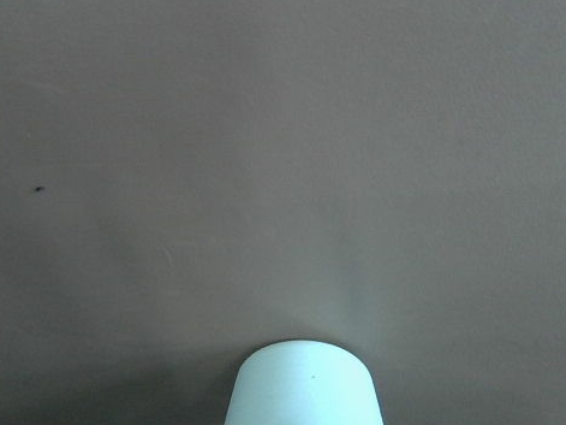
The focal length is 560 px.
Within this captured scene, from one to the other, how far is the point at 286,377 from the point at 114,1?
136mm

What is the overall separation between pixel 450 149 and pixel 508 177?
0.069ft

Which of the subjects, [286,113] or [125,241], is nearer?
[286,113]

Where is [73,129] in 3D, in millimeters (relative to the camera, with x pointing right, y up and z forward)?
(-61, 24, 161)

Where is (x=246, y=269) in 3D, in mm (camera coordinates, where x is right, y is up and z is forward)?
(-13, -20, 197)

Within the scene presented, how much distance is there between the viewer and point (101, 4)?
0.450 ft

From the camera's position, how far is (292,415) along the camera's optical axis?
0.181m

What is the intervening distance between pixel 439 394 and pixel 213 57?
176 mm

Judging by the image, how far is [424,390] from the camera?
242 mm

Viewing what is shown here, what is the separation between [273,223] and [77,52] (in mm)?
78

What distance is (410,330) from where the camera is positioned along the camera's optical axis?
0.706ft

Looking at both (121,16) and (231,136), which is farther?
(231,136)

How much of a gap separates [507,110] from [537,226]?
0.150 ft

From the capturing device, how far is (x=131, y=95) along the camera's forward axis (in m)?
0.153

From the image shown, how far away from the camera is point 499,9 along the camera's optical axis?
5.35 inches

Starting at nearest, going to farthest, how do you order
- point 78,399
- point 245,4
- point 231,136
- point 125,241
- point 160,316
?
point 245,4, point 231,136, point 125,241, point 160,316, point 78,399

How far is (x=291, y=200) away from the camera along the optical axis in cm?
17.6

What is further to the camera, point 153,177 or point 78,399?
point 78,399

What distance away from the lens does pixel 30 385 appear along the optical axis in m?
0.254

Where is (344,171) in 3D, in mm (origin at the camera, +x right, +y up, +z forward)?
(18, 12, 168)

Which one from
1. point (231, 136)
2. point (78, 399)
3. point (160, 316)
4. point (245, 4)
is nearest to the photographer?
point (245, 4)

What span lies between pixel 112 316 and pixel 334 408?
0.093m

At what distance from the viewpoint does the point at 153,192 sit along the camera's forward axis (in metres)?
0.176
